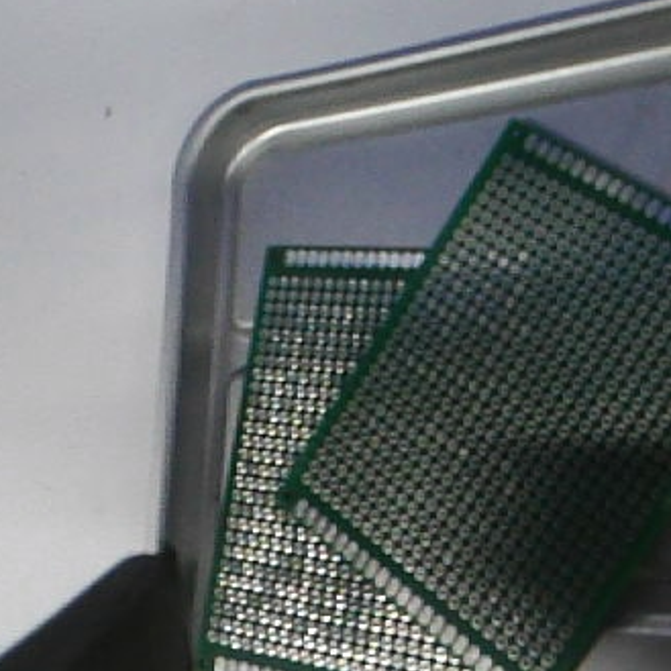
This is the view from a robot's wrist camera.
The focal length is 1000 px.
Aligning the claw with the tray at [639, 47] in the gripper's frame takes 2.5 centimetres right and 5.7 centimetres up.
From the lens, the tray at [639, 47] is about 17.2 centimetres away.
